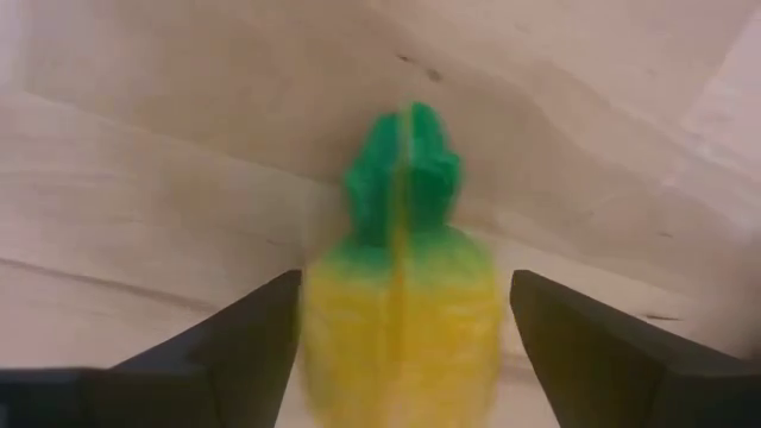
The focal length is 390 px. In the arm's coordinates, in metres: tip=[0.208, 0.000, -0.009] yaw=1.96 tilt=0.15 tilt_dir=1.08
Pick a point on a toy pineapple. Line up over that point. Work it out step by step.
Toy pineapple: at (402, 296)
Going straight down, the gripper lands at: (414, 281)
Error right in the image ≈ -0.007 m
Error up in the image ≈ 0.012 m, after correcting for the viewing angle (in raw pixels, the point is below the landing spot)
Image right, in the arm's axes = (cos(yaw), sin(yaw)) = (cos(1.96), sin(1.96)) = (-0.379, 0.925)
Image up, in the arm's axes = (-sin(yaw), cos(yaw)) = (-0.925, -0.379)
Move = error right × image right + error up × image up = -0.007 × (-0.379, 0.925) + 0.012 × (-0.925, -0.379) = (-0.008, -0.011) m
Target = tip + move = (0.208, 0.000) + (-0.008, -0.011) = (0.200, -0.011) m
Distance to move = √((-0.008)² + (-0.011)²) = 0.014 m
Lined up before the move (within 0.02 m)? 0.014 < 0.02, so yes
